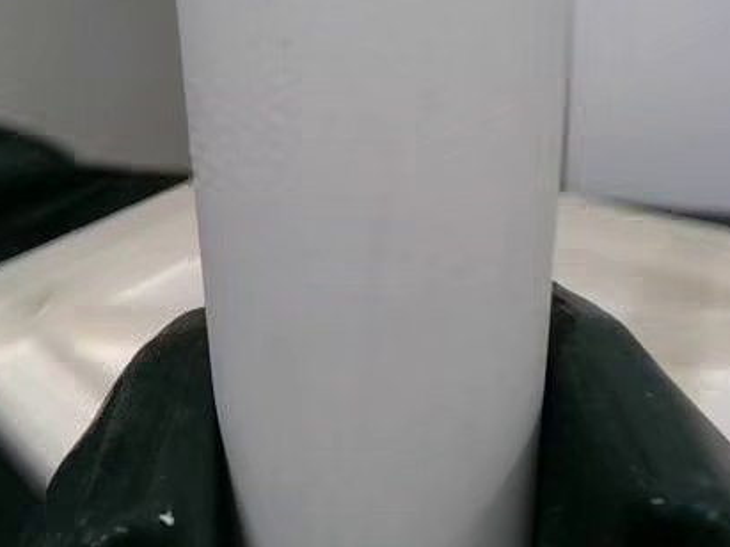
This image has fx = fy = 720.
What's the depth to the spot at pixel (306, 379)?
62 mm.
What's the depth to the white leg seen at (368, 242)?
59 mm.
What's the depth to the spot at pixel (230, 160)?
62 mm.
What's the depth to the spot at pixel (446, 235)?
60 mm.
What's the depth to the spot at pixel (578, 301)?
80 mm.
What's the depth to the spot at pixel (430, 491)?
65 mm.
